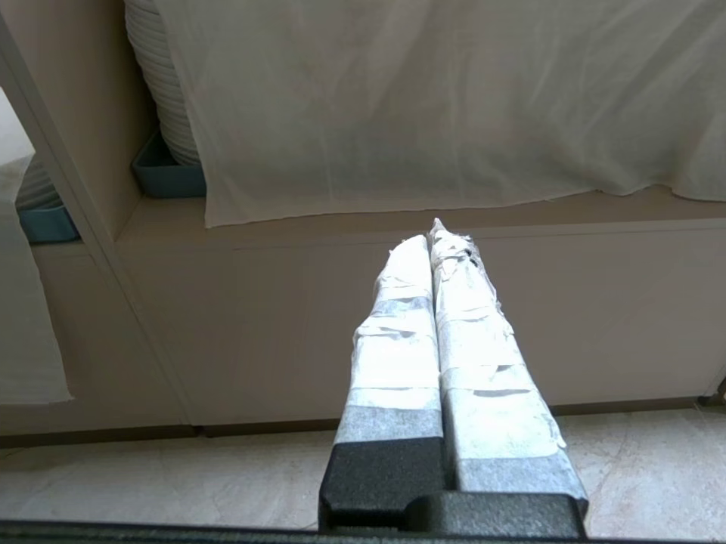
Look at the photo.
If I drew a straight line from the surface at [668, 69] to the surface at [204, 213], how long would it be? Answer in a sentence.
Between the surface at [668, 69] and the surface at [204, 213], the distance is 53.9 cm.
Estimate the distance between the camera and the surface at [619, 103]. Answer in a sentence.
In camera coordinates, the surface at [619, 103] has a depth of 52.3 cm.
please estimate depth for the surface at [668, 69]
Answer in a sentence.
The camera's distance to the surface at [668, 69] comes out to 50.0 cm.
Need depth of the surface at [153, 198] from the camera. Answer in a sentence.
Along the camera's viewing axis, the surface at [153, 198] is 59.6 cm out.
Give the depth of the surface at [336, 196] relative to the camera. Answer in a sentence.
The camera sees the surface at [336, 196] at a depth of 56.3 cm.
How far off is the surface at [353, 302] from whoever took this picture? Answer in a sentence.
The surface at [353, 302] appears at a camera distance of 59.3 cm.
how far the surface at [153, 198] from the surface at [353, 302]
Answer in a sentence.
The direct distance between the surface at [153, 198] and the surface at [353, 302] works out to 27.3 cm.
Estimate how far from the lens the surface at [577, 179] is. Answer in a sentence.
Seen from the camera, the surface at [577, 179] lies at a depth of 55.5 cm.
